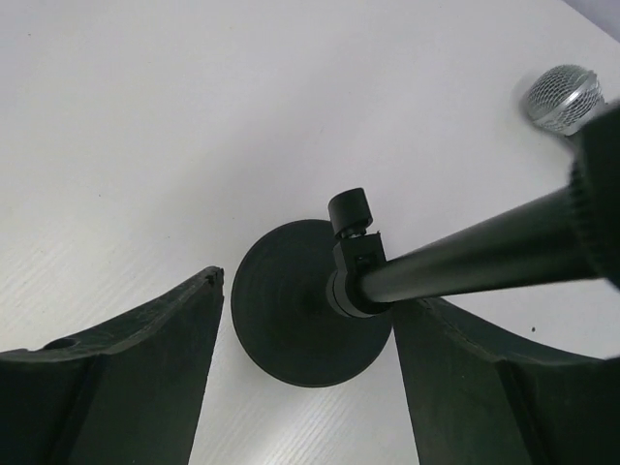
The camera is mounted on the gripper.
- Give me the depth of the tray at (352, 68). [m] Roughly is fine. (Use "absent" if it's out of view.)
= absent
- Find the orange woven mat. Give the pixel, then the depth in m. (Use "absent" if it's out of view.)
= absent
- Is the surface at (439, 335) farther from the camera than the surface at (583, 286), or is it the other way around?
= surface at (583, 286)
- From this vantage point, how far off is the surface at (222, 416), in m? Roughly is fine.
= 0.25
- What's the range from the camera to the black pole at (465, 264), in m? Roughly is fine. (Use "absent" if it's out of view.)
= 0.07
